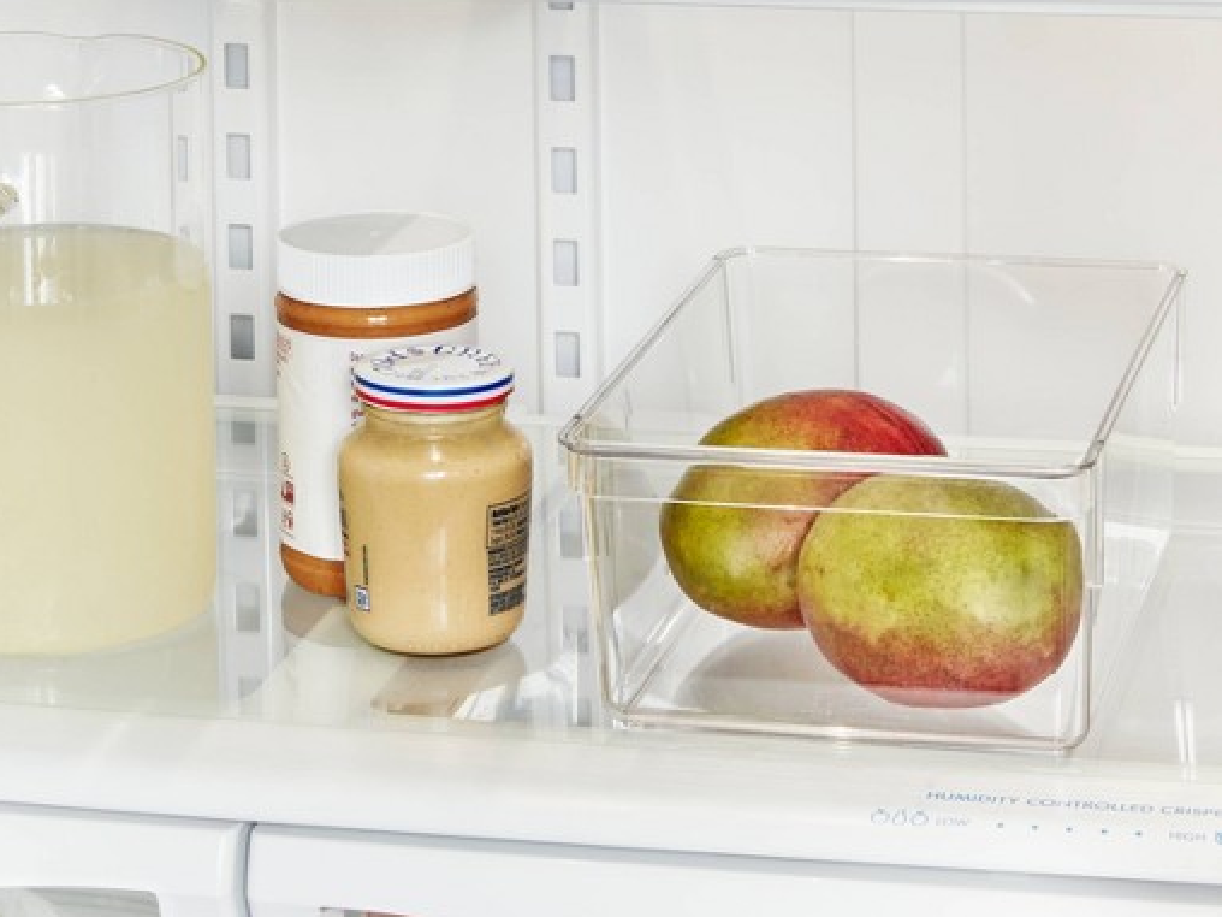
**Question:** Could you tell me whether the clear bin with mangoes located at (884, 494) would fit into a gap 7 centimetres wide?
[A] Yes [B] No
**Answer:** B

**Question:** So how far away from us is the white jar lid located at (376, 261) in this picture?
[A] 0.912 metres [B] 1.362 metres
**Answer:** B

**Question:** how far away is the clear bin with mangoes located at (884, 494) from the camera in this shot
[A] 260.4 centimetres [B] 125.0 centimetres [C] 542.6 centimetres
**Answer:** B

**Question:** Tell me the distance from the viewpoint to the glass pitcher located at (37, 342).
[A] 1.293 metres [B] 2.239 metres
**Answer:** A

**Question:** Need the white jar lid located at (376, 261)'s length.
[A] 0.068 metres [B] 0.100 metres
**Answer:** A

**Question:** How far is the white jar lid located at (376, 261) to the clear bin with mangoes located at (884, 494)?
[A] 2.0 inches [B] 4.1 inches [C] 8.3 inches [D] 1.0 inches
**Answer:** C

